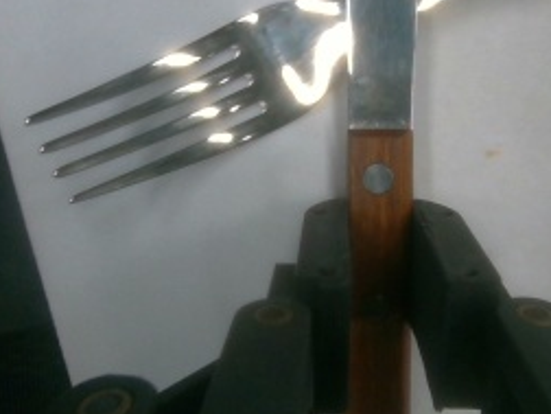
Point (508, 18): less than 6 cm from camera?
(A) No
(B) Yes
A
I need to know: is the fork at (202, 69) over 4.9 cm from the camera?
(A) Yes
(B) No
A
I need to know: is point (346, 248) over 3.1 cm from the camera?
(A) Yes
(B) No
A
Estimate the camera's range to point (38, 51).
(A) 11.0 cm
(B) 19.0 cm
A
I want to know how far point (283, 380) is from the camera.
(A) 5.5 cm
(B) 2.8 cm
A
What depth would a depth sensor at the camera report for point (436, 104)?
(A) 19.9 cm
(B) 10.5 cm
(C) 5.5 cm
B
